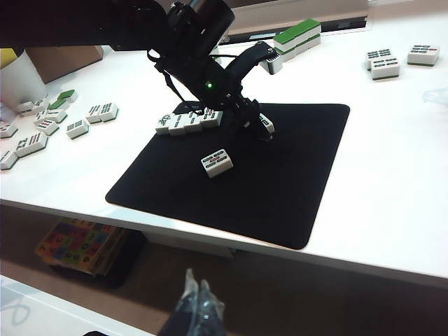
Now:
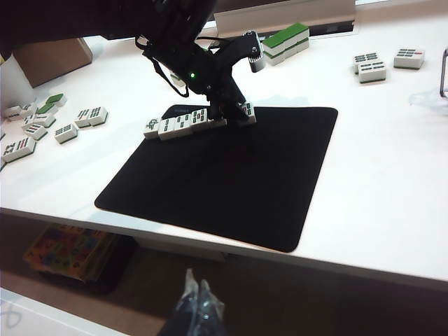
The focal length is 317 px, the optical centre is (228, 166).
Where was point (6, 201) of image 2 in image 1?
[19, 196]
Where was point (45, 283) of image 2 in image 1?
[56, 276]
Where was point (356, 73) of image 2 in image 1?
[369, 70]
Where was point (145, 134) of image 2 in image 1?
[157, 130]
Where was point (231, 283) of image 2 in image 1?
[239, 279]
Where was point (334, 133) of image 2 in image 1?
[345, 130]
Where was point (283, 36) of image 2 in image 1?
[294, 32]
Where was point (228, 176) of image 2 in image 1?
[238, 172]
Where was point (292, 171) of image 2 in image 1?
[302, 168]
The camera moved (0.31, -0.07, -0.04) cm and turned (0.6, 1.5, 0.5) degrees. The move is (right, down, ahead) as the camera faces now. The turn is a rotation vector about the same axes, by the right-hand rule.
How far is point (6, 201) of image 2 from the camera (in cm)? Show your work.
Match in image 1: (19, 196)
Lens distortion: small
Without the rotation = (19, 196) rotated by (-0.6, -1.5, -0.5) degrees = (7, 202)
Parallax in x = 7 - 6 = 1 px, too small to triangulate
Estimated depth ≈ 64.3 cm
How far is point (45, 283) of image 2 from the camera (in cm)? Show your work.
Match in image 1: (56, 276)
Lens distortion: small
Without the rotation = (56, 276) rotated by (-0.6, -1.5, -0.5) degrees = (45, 283)
Parallax in x = 45 - 45 = 0 px, too small to triangulate
Estimated depth ≈ 144.6 cm
